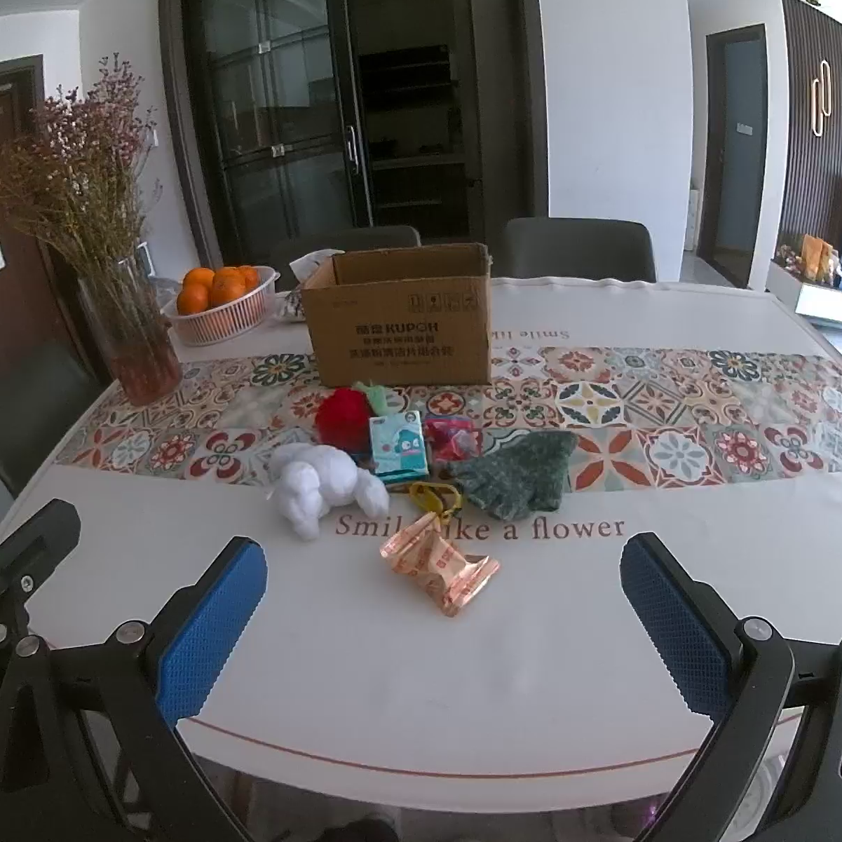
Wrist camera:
Q: To drag a cursor across this photo from the green knit glove to the red pompom, which way would you move the mouse, left or right?
A: Left
Q: Putting the red pompom and the green knit glove in a lunchbox without changing their sideways order in the image, on which side does the green knit glove end up: right or left?
A: Right
